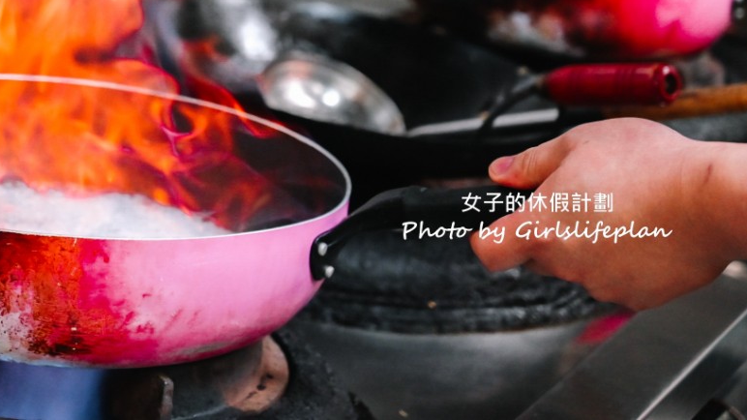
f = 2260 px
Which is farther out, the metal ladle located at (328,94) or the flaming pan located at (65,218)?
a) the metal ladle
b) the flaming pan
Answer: a
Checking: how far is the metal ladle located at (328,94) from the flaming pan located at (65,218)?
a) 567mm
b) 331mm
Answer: b
